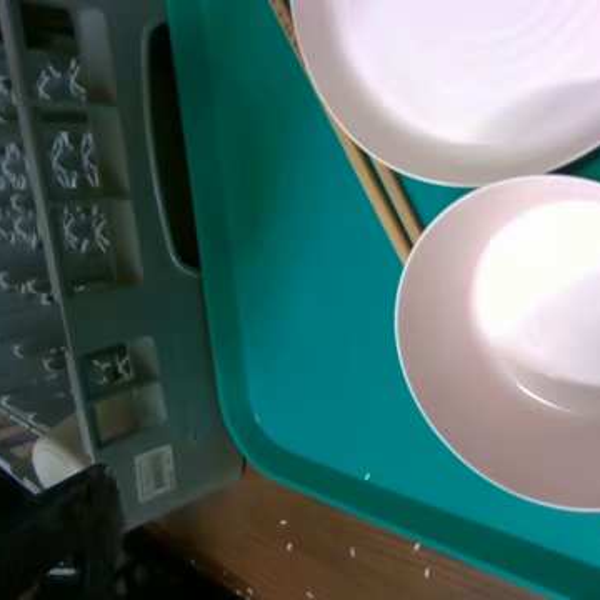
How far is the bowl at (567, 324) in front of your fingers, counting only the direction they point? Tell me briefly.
12.7cm or so.
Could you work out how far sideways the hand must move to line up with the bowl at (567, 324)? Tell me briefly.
Should be 7.7cm right.
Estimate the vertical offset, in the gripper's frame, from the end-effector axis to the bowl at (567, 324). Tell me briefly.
Go 3.1cm down.
